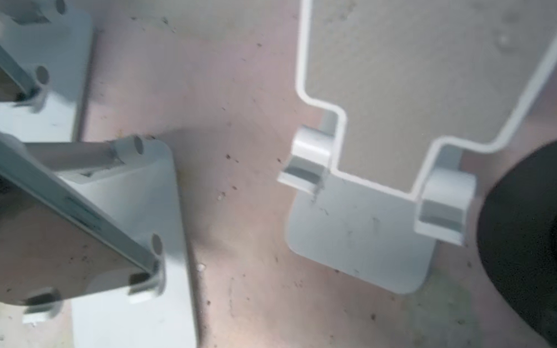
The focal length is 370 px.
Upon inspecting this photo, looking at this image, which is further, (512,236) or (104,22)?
(104,22)

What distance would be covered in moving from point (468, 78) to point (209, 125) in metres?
0.134

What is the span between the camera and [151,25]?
228 mm

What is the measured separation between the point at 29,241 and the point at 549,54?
0.499 feet

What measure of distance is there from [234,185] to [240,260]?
0.120 feet

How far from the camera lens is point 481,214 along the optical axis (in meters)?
0.172

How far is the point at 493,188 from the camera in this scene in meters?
0.174

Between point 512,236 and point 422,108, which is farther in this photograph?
point 512,236

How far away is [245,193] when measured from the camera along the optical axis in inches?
7.63

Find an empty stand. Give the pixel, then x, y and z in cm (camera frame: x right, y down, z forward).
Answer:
(440,21), at (4.1, -3.6, 10.0)

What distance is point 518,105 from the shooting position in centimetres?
10.6

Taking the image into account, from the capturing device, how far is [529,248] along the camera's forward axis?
0.166 metres

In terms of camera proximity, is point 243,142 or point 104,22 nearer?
point 243,142

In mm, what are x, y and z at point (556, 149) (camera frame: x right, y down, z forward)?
(122, -10, 174)

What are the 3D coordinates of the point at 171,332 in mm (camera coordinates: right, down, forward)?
(-52, 72, 175)

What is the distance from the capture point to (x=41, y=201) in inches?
3.89

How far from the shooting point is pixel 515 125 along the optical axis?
0.110 m

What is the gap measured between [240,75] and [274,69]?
0.019 meters
